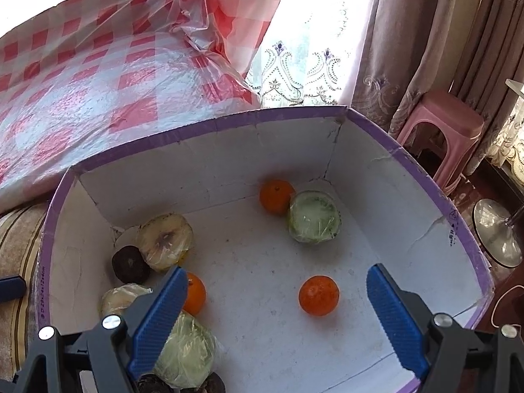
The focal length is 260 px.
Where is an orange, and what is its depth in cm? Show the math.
Pixel: (320, 292)
Endpoints: (298, 295), (339, 295)
Span in the image = 339 − 298 = 41 px
Actual span ≈ 3.7 cm
Depth = focal length × actual span ÷ span in the image = 260 × 3.7 ÷ 41 = 23.5 cm
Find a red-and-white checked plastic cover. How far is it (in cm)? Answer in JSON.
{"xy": [147, 54], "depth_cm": 36.1}
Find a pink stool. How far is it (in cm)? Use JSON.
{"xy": [441, 109], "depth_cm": 80.6}
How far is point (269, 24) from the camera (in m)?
0.364
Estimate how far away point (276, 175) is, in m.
0.317
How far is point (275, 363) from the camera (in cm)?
20.4
